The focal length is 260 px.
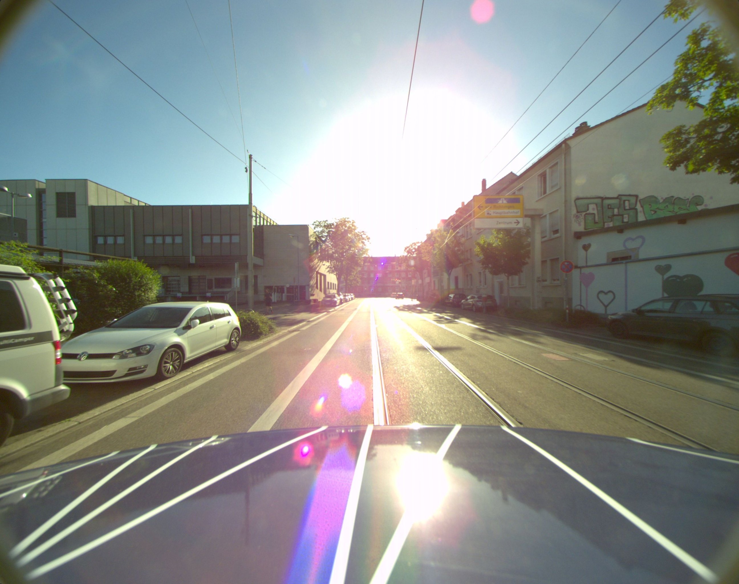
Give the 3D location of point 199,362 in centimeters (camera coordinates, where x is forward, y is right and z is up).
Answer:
(609, -403, -157)

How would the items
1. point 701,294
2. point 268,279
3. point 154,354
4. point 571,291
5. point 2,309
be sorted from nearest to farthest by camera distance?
point 2,309, point 154,354, point 701,294, point 571,291, point 268,279

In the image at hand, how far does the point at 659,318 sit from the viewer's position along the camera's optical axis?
7.67 m

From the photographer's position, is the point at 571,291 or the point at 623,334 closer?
the point at 623,334

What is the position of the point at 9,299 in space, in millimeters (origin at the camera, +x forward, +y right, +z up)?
(2864, -3988, -49)

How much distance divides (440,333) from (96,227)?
4799 cm

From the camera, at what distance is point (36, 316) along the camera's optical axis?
308 cm

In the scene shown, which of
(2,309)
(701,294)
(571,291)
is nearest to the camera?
(2,309)

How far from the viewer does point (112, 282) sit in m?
8.53

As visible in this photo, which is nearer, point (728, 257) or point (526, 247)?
point (728, 257)

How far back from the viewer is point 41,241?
1374 inches

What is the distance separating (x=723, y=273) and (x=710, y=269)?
1.33 feet

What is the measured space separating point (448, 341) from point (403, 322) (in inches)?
230

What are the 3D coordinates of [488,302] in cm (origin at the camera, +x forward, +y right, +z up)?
(2069, 936, -57)

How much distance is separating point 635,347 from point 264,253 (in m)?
39.9

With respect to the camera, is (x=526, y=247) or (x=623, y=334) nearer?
(x=623, y=334)

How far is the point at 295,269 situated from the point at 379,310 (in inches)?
806

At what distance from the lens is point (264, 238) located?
3877 cm

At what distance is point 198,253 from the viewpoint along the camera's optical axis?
115ft

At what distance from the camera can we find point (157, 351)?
487 cm

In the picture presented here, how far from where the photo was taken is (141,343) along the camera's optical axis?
4897 mm

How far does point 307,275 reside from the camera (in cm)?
3896

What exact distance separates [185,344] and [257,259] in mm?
33869
